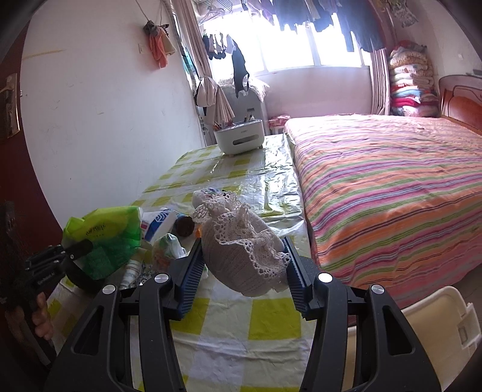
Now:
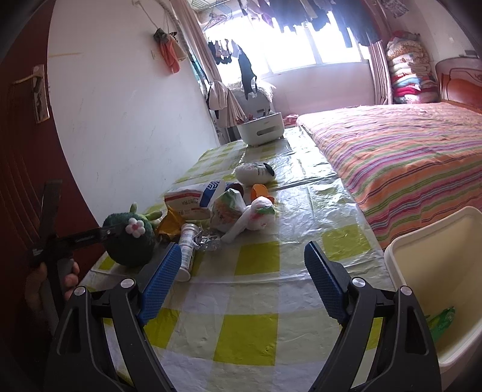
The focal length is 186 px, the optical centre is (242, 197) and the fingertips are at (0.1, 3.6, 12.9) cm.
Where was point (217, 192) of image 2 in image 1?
[163, 227]
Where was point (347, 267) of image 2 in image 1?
[266, 351]
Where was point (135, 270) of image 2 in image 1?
[91, 295]
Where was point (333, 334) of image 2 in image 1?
out of view
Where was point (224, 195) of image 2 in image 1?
[162, 240]
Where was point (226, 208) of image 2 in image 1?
[161, 255]
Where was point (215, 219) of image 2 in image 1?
[153, 262]
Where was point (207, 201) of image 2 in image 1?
[151, 236]
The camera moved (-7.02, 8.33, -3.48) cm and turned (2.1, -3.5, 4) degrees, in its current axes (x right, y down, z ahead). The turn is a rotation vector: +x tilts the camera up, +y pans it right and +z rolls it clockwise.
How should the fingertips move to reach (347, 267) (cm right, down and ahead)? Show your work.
Same point in image 1: (266, 351)
Lens distortion: too large to triangulate
Depth ≈ 16.6 cm
Right of the camera ≈ 11.3 cm
Down from the camera ≈ 7.4 cm
Offset = (right, down, depth) − fingertips = (11.3, 7.4, 16.6) − (0.1, 3.6, 12.9) = (11.2, 3.8, 3.7) cm
Between the fingers? no
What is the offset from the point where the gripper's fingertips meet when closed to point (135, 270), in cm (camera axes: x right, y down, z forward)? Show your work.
Same point in image 1: (91, 295)
Lens distortion: too large to triangulate
Depth ≈ 27.3 cm
Right of the camera ≈ -19.2 cm
Down from the camera ≈ 12.9 cm
Offset = (right, down, depth) − fingertips = (-19.2, 12.9, 27.3) − (0.1, 3.6, 12.9) = (-19.3, 9.3, 14.4) cm
Between the fingers? no
